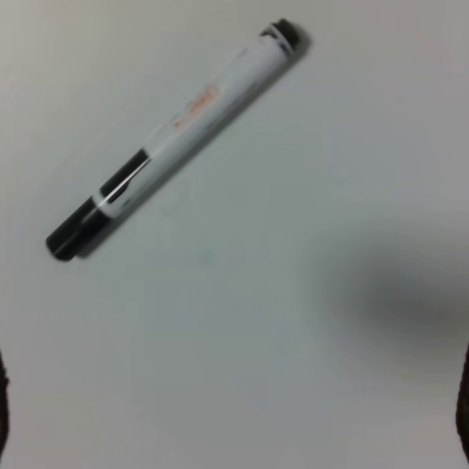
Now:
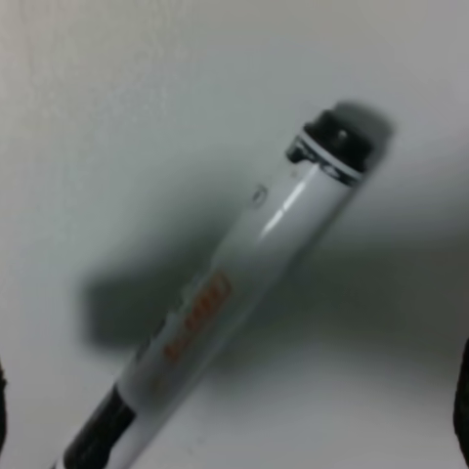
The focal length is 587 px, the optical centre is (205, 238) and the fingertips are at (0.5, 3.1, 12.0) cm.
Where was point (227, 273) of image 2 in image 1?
[217, 84]
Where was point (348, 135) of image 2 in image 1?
[289, 28]
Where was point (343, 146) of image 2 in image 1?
[287, 32]
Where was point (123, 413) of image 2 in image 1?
[142, 157]
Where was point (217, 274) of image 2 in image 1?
[211, 85]
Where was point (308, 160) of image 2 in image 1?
[269, 35]
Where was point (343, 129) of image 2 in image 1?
[287, 25]
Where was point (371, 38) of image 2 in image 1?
out of view
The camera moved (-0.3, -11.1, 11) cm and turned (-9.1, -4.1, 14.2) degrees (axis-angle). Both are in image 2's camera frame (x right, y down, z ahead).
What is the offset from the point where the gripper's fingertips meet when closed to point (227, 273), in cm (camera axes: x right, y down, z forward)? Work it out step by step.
In image 1: (217, 84)
Lens distortion: small
With the camera's turn undone = (217, 84) rotated by (9.1, 4.1, -14.2) degrees = (208, -24)
Shift in y = -24 - 273 = -297 px
Pixels from centre = -24 - 238 = -262 px
Depth = (focal length · move down - pixels from centre · move ahead) / shift = (587 · (-11.1) - (-262) · 11) / (-297) = (-6515.7 - (-2882)) / (-297) = -3633.7 / (-297) = 12.2 cm
Right of the camera = (x - centre x) · depth / focal length = (227 - 205) · 12.2 / 587 = 0.5 cm
Down from the camera = (y - centre y) · depth / focal length = (273 - 238) · 12.2 / 587 = 0.7 cm
Offset = (right, down, depth) - fingertips = (0.5, 0.7, 12.2) - (0.5, 3.1, 12.0) = (0.0, -2.4, 0.2) cm
Would closing now pinch that exact spot? no
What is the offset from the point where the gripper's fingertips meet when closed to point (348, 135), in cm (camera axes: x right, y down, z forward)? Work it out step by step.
In image 1: (289, 28)
Lens distortion: small
With the camera's turn undone = (289, 28) rotated by (9.1, 4.1, -14.2) degrees = (269, -108)
Shift in y = -108 - 135 = -243 px
Pixels from centre = -108 - 238 = -346 px
Depth = (focal length · move down - pixels from centre · move ahead) / shift = (587 · (-11.1) - (-346) · 11) / (-243) = (-6515.7 - (-3806)) / (-243) = -2709.7 / (-243) = 11.2 cm
Right of the camera = (x - centre x) · depth / focal length = (348 - 205) · 11.2 / 587 = 2.7 cm
Down from the camera = (y - centre y) · depth / focal length = (135 - 238) · 11.2 / 587 = -2.0 cm
Offset = (right, down, depth) - fingertips = (2.7, -2.0, 11.2) - (0.5, 3.1, 12.0) = (2.2, -5.1, -0.8) cm
Would closing now pinch that exact spot? no
